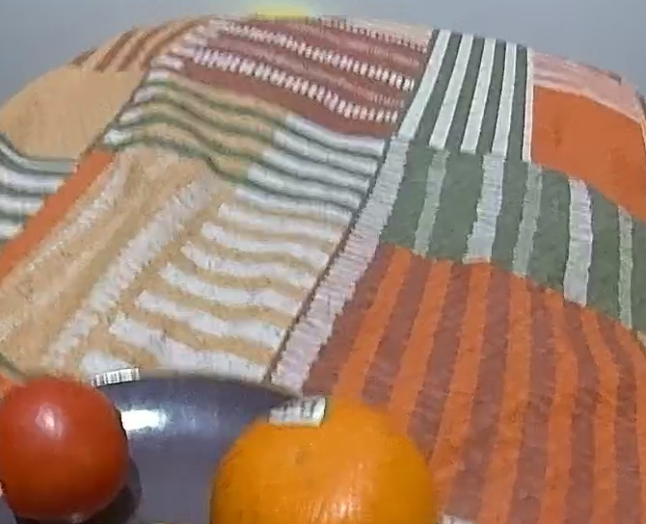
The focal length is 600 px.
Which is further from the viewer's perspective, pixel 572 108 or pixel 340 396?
pixel 572 108

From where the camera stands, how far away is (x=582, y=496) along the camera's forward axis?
0.677 feet

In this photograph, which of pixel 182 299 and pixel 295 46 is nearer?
pixel 182 299

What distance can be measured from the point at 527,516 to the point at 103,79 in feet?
1.445

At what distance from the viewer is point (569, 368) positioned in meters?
0.263

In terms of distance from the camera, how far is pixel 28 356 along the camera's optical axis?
0.239m

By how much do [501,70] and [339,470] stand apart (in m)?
0.508

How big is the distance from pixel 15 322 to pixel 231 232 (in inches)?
5.12

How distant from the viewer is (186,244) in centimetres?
31.8

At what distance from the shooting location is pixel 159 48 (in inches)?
19.17

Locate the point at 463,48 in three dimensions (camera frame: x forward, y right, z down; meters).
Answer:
(0.575, 0.151, -0.221)

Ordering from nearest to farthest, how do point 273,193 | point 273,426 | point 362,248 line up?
point 273,426
point 362,248
point 273,193

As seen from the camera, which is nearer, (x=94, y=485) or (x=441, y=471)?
(x=94, y=485)

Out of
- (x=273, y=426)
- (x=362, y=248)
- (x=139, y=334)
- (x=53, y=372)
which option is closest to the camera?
(x=273, y=426)

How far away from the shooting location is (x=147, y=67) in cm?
46.4

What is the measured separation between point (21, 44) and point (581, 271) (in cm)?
141.2

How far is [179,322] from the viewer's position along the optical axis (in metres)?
0.270

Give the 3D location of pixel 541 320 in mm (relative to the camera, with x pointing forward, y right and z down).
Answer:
(300, 116, 24)

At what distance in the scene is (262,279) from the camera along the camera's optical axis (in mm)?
304

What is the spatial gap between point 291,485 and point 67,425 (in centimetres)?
7.5

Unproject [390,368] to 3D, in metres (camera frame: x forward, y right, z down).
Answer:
(0.258, 0.030, 0.045)

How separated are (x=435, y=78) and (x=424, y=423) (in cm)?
38.2

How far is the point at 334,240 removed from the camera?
34.4 centimetres
